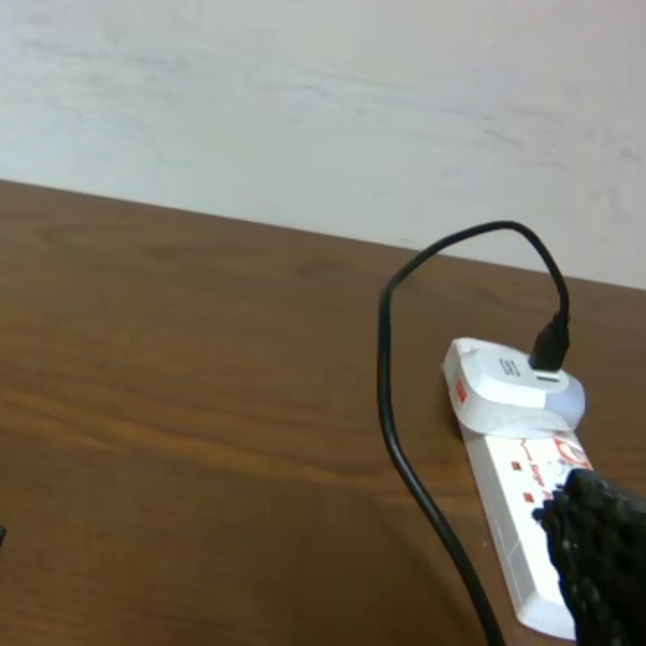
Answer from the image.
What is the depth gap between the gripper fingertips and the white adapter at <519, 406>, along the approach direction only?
8.1 in or so.
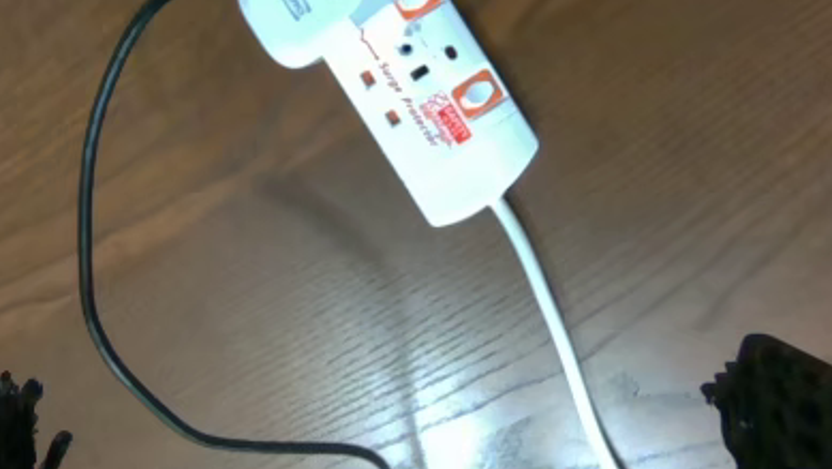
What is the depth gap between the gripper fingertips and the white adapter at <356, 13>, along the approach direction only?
8.9 in or so.
